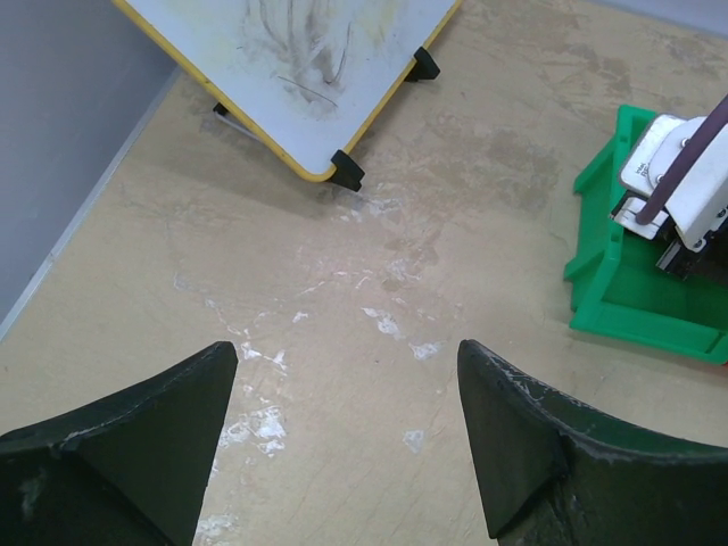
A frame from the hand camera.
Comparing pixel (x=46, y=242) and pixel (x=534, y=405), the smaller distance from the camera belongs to pixel (x=534, y=405).
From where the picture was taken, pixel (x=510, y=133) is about 0.439 m away.
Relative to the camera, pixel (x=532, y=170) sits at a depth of 0.426 m.
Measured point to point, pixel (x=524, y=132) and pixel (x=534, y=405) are 0.409 m apart.
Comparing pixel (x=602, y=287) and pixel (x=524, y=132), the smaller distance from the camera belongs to pixel (x=602, y=287).
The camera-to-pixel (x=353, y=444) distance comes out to 0.337 m.
